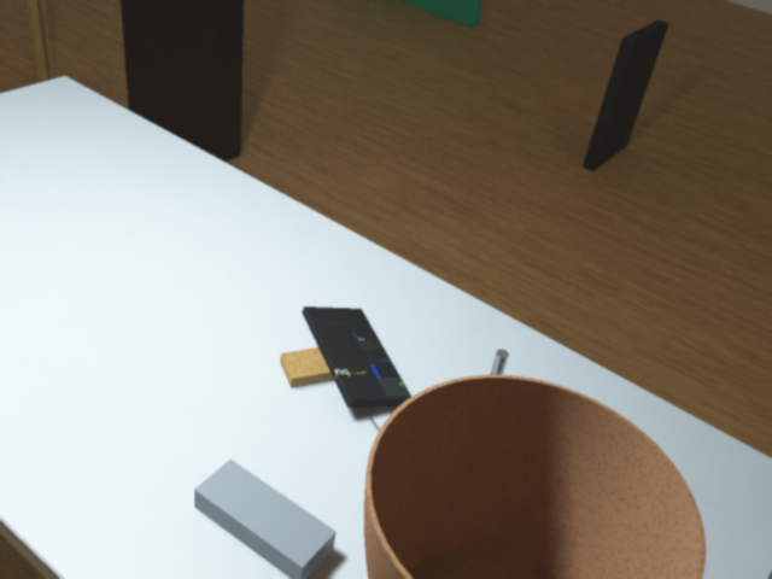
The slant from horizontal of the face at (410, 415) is 87°.
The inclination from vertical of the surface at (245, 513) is 90°.
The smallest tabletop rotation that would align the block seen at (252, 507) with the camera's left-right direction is 35°.
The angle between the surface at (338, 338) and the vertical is 77°.
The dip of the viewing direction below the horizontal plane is 37°.
